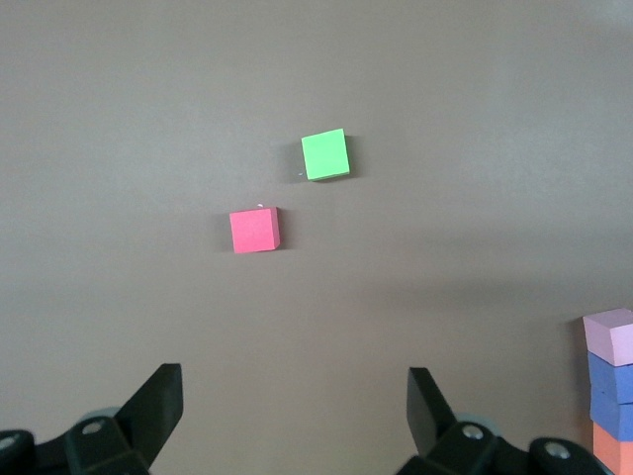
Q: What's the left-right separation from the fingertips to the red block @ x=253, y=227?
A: 8.6 centimetres to the left.
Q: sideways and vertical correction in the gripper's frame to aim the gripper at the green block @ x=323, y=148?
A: 1.6 centimetres to the right, 15.8 centimetres up.
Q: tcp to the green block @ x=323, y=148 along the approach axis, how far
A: About 38.5 centimetres.
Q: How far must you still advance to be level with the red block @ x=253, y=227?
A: About 39.6 centimetres.
